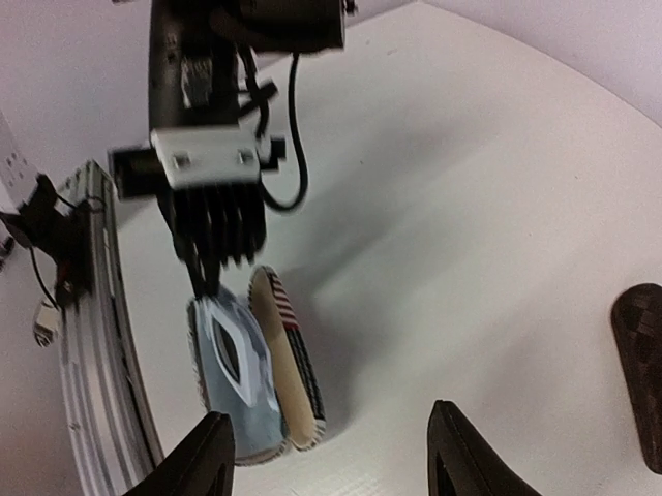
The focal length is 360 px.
Give me the depth of the case seen at x=295, y=362. Give it in cm. Answer in JSON.
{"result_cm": 24.4}

Any idea how far the case seen at x=295, y=362 is from the surface at x=319, y=136 (cm)? Answer in JSON.
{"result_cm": 30.4}

Estimate the camera's range to the surface at x=88, y=393. Give it in cm. Answer in JSON.
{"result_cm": 32.4}

The surface at x=448, y=244 is how far from the surface at x=88, y=393 (cm)? Answer in JSON.
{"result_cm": 42.2}

Give me the range from the camera to the surface at x=439, y=32. Give it in cm. Answer in JSON.
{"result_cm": 52.7}

The surface at x=558, y=404 or the surface at x=506, y=49: which one is nearer the camera? Answer in JSON.
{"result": "surface at x=558, y=404"}

